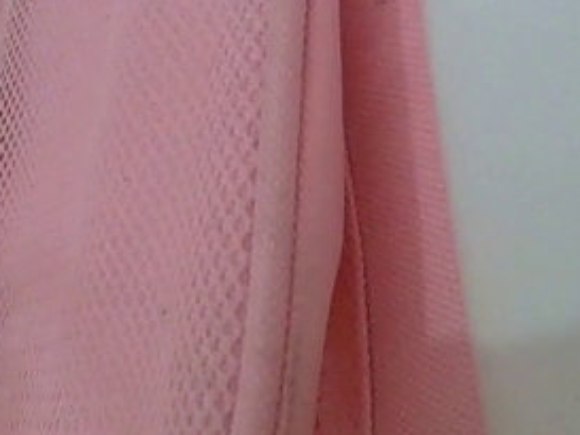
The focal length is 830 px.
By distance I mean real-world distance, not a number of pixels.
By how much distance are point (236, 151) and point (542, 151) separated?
34mm

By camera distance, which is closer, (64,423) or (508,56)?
(508,56)

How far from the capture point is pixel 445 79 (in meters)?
0.092

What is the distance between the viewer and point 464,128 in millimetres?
90

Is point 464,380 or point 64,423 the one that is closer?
point 464,380

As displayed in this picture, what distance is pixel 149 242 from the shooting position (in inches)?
4.14

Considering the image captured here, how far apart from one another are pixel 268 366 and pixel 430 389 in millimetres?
17

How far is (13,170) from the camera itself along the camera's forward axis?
0.138m

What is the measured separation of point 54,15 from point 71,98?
2.0 centimetres

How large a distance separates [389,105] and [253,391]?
1.43 inches

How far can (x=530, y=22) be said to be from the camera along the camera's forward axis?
86mm

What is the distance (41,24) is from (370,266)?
79 millimetres

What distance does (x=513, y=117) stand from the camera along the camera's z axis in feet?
0.279

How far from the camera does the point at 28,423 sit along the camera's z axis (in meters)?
0.118

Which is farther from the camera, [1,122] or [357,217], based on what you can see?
[1,122]

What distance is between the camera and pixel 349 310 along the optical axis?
0.319 ft

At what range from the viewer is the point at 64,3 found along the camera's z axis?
0.453 ft

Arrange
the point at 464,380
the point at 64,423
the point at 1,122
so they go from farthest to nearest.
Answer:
the point at 1,122 → the point at 64,423 → the point at 464,380

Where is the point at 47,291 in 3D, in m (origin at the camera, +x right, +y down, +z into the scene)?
(-0.036, 0.011, 0.121)

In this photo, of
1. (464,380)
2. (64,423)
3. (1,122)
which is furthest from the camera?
(1,122)

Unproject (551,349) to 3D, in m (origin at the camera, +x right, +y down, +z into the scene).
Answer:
(0.023, 0.012, 0.078)

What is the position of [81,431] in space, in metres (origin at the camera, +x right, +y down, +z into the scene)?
(-0.027, 0.028, 0.105)

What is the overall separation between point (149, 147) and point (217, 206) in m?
0.019
